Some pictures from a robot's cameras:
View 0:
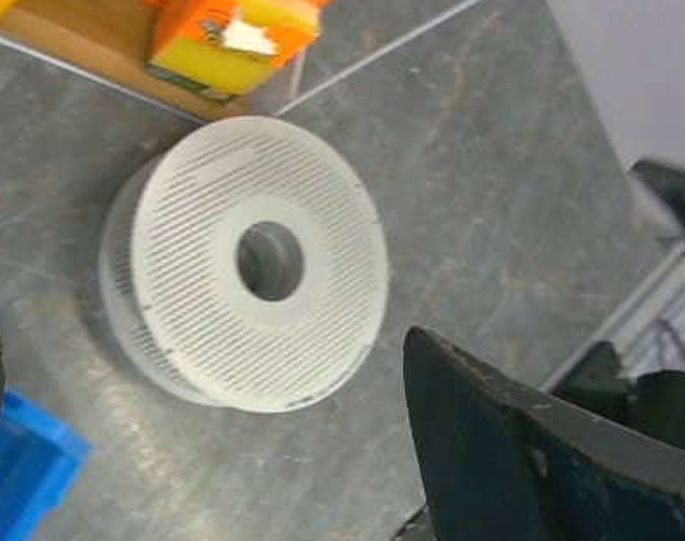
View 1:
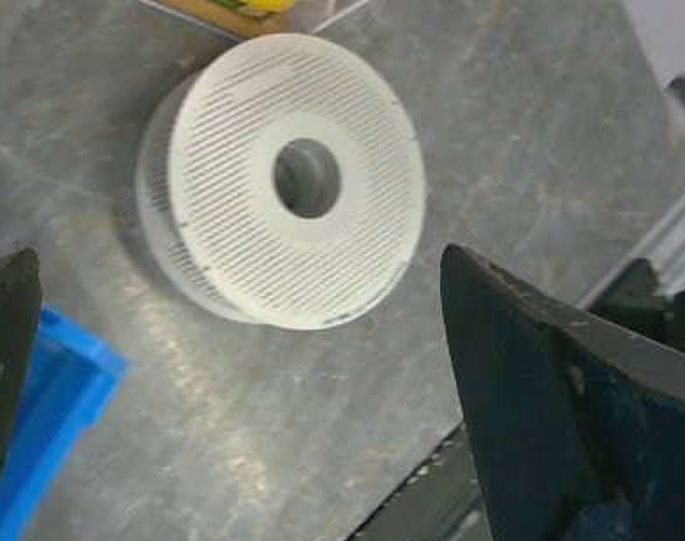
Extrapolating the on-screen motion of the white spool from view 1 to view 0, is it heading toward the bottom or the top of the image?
the bottom
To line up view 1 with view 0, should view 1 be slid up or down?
down
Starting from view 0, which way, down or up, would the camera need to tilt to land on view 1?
down
